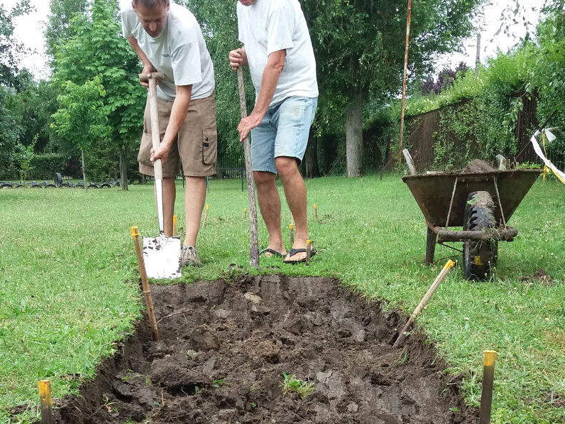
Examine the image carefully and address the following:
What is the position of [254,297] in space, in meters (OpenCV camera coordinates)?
(-0.18, 0.56, 4.01)

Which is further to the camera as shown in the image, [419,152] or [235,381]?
[419,152]

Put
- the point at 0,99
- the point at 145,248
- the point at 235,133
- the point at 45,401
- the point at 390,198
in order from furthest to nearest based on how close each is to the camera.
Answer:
the point at 235,133, the point at 0,99, the point at 390,198, the point at 145,248, the point at 45,401

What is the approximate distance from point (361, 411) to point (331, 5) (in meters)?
15.0

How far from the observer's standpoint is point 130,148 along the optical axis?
84.0 ft

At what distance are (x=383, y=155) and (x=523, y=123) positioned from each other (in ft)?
26.7

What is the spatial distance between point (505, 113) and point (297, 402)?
1255 cm

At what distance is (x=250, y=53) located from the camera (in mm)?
4709

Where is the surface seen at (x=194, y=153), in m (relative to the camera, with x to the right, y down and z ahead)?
(-0.70, -0.47, 4.89)

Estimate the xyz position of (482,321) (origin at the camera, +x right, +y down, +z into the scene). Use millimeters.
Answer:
(997, 544, 3063)

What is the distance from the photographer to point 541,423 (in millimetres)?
2067

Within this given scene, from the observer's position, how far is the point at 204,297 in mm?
4048

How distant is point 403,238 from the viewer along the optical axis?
19.4ft

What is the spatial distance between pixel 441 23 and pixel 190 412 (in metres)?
18.1

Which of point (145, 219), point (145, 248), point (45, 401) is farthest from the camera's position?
point (145, 219)

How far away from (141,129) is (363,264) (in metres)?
17.6

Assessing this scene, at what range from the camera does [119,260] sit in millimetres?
4895

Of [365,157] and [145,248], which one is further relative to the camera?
[365,157]

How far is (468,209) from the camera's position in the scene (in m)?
3.94

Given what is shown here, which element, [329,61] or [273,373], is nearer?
[273,373]

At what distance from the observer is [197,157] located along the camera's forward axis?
16.0 ft

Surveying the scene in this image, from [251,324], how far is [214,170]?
6.31 ft

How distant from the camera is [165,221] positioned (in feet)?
15.8
